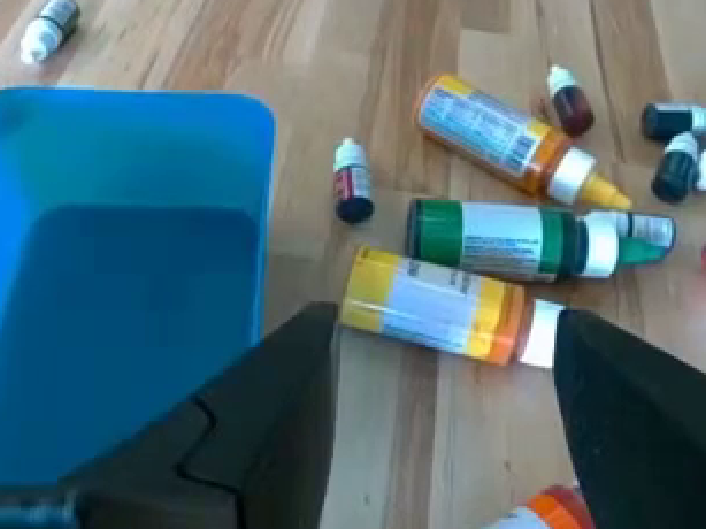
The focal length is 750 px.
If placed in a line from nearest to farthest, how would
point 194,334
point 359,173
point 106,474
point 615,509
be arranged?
1. point 106,474
2. point 615,509
3. point 194,334
4. point 359,173

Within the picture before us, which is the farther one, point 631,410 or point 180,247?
point 180,247

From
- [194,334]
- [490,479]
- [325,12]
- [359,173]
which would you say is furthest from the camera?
[325,12]

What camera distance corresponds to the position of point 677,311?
0.35 meters

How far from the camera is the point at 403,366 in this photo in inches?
12.87

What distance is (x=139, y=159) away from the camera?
34.6 centimetres

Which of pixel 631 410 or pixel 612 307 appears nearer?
pixel 631 410

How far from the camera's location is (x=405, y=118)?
0.42 m

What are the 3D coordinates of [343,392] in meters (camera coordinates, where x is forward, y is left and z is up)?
(0.319, 0.003, -0.053)

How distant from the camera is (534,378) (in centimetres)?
32.7

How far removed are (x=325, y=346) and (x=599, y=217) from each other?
0.28 metres

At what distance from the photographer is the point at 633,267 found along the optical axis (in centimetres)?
36.4

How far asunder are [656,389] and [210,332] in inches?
10.57

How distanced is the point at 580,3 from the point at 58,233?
1.191 ft

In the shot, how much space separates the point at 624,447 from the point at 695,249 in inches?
12.80

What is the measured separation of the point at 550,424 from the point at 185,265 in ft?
0.58

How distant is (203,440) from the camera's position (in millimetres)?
68

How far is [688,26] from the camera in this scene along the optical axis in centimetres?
48.5

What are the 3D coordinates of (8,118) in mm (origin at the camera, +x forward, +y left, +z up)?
(315, 144, 61)

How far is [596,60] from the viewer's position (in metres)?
0.46

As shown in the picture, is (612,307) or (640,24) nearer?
(612,307)

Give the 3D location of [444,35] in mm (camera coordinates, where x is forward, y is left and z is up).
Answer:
(462, -59, 145)

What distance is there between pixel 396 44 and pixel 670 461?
41.0 cm
